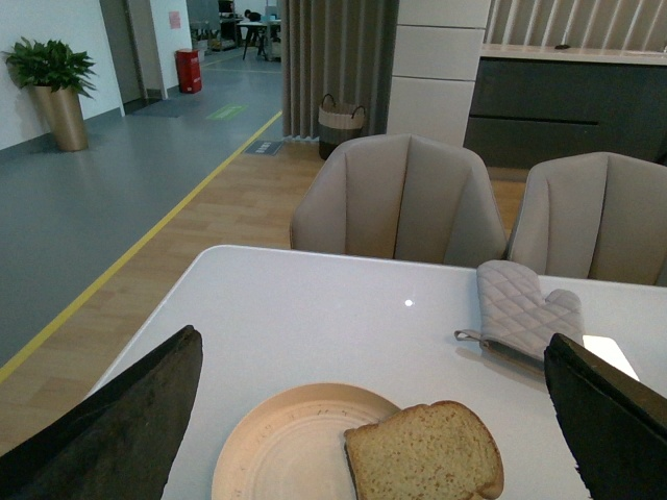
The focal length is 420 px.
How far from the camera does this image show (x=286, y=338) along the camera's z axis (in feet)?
2.007

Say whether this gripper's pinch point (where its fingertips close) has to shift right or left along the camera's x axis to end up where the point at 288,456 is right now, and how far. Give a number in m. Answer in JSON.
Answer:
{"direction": "left", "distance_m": 0.056}

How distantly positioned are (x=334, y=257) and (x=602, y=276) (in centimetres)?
57.5

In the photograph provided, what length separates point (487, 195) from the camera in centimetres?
83.2

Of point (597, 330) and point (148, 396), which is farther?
point (597, 330)

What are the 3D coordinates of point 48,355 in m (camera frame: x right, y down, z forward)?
(-1.007, 0.354, 1.458)

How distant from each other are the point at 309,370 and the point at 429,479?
0.223 metres

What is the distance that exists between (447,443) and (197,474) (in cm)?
25.5

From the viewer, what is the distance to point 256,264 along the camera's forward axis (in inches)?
31.41

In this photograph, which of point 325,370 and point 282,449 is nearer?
point 282,449

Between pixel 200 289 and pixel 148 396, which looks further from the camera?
pixel 200 289

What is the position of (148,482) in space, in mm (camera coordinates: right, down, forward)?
(-35, 43, 77)

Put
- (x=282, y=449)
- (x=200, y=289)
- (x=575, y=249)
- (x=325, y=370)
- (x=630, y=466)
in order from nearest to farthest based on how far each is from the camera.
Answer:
(x=630, y=466) → (x=282, y=449) → (x=325, y=370) → (x=200, y=289) → (x=575, y=249)

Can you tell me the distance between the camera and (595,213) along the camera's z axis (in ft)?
2.751

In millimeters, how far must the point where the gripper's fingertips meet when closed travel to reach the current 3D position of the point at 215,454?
417

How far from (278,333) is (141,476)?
0.553m

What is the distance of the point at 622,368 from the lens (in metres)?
0.566

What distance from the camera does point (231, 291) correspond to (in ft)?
2.328

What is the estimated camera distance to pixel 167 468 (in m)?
0.087

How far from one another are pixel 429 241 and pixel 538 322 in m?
0.332

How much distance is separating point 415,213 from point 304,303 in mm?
345

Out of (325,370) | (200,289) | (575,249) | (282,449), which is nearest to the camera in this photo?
(282,449)

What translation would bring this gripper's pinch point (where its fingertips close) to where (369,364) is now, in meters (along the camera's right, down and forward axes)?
(0.041, 0.126, 0.465)

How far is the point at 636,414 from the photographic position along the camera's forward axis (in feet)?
0.237

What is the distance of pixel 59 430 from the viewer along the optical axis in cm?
6.5

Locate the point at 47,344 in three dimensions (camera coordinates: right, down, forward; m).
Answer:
(-1.044, 0.324, 1.507)

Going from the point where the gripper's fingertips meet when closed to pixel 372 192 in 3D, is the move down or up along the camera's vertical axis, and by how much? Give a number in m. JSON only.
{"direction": "up", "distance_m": 0.156}
